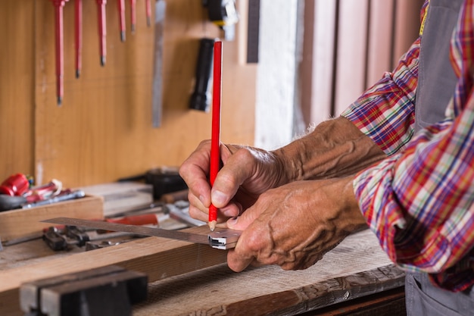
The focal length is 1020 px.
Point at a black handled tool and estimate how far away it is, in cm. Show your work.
Location: (203, 76)
Endpoints: (199, 110), (207, 39)
Span in the image = √((207 − 199)² + (110 − 39)²) = 71 px
True span ≈ 10.9 cm
Depth = focal length × true span ÷ span in the image = 1020 × 10.9 ÷ 71 = 156.6 cm
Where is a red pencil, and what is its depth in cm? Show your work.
Location: (215, 126)
Endpoints: (212, 229), (218, 42)
Span in the image = √((218 − 212)² + (229 − 42)²) = 187 px
True span ≈ 19.1 cm
Depth = focal length × true span ÷ span in the image = 1020 × 19.1 ÷ 187 = 104.2 cm
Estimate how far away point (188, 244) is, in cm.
102.1
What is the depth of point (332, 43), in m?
1.922
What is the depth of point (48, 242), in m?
1.174
